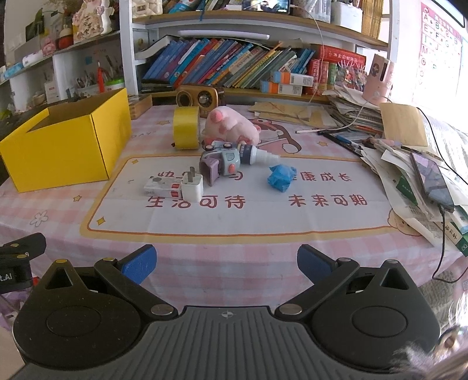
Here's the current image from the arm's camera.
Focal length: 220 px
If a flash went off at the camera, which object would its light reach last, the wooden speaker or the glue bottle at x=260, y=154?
The wooden speaker.
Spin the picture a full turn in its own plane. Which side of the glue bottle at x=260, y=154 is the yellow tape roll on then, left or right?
Left.
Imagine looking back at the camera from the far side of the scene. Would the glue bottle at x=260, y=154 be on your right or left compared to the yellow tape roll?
Left.
